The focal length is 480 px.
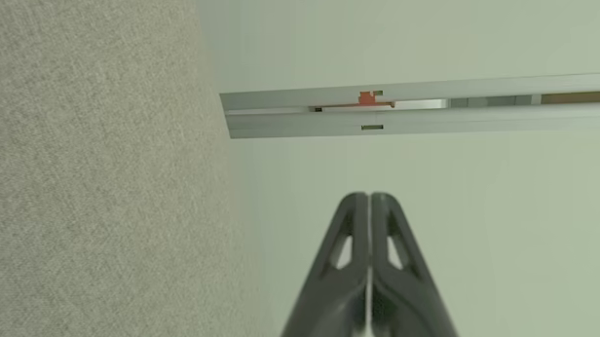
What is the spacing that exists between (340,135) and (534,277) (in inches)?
18.31

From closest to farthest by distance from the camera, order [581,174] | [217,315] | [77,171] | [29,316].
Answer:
[29,316] → [77,171] → [217,315] → [581,174]

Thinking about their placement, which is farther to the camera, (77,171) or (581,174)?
(581,174)

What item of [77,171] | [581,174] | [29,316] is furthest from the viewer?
[581,174]

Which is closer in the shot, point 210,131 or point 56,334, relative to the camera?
point 56,334

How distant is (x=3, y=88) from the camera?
193mm

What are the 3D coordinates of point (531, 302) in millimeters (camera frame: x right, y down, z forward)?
(455, 264, 882)

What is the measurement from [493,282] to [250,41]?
24.43 inches

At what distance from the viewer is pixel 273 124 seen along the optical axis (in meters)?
0.787

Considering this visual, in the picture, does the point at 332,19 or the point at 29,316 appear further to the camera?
the point at 332,19

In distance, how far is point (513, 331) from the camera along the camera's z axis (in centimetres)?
92.8

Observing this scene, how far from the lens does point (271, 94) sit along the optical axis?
763 millimetres

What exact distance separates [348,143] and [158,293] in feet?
1.713

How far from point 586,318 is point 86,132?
3.241 feet

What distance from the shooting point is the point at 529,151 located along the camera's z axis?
73.3cm

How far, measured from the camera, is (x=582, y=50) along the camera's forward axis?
654 millimetres

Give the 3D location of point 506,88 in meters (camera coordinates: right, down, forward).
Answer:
(0.317, -0.124, 0.699)

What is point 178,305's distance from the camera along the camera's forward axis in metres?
0.320

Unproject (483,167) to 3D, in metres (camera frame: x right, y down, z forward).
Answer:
(0.304, -0.003, 0.758)

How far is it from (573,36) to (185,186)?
59.9 cm

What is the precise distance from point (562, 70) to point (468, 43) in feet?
0.494

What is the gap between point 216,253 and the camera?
0.391 m

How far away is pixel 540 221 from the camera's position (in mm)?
791
